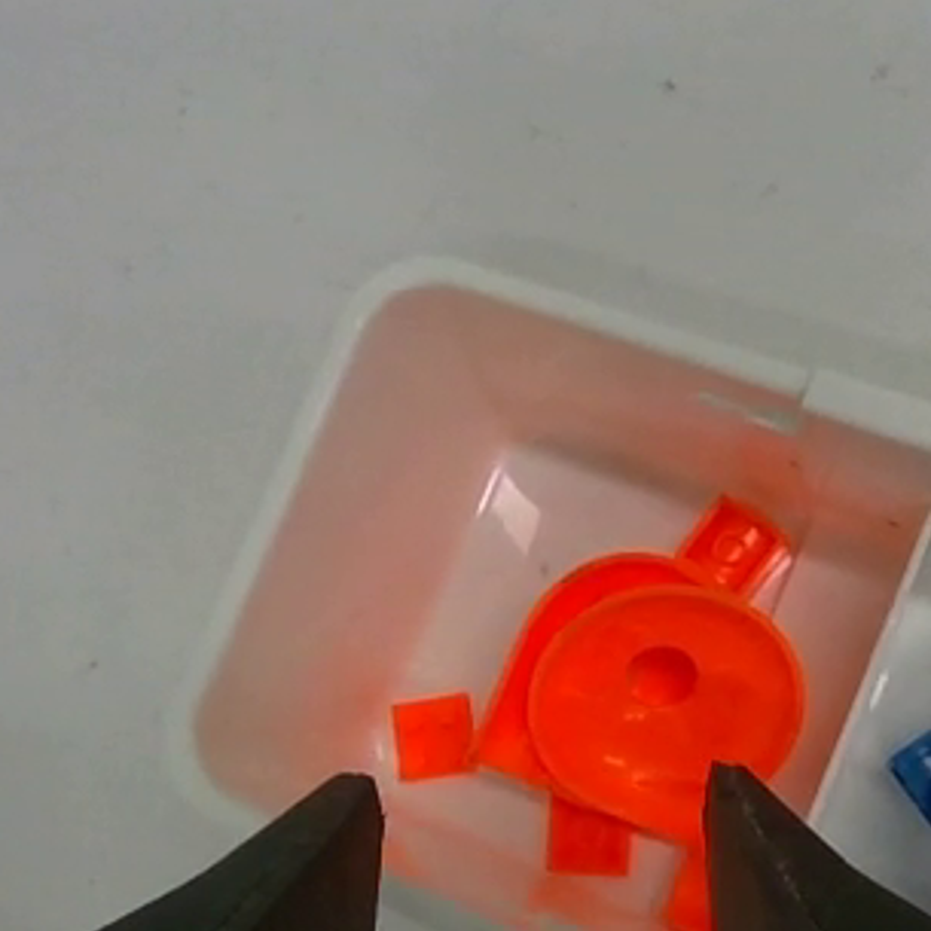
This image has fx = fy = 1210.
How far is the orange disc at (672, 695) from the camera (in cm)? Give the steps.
Physical span ≈ 4.4 cm
Opposite edges: (573, 795), (755, 613)
Span in the image = √((755 - 573)² + (795 - 613)²) = 257 px
Depth = focal length · physical span / span in the image = 1210 · 4.4 / 257 = 20.7 cm
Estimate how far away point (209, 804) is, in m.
0.19
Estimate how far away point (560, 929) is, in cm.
19.6
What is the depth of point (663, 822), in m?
0.21
